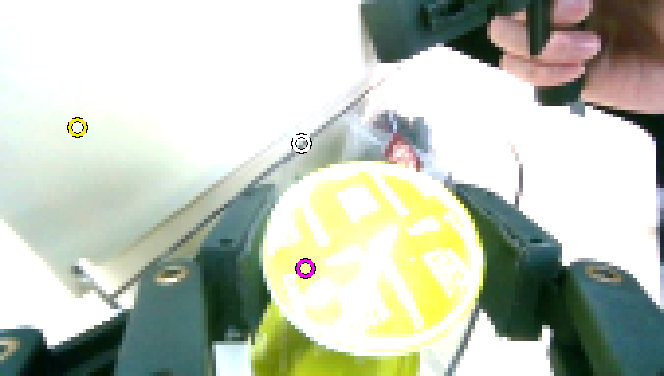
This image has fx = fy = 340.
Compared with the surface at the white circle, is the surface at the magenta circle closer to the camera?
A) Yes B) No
A
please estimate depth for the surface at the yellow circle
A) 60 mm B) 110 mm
A
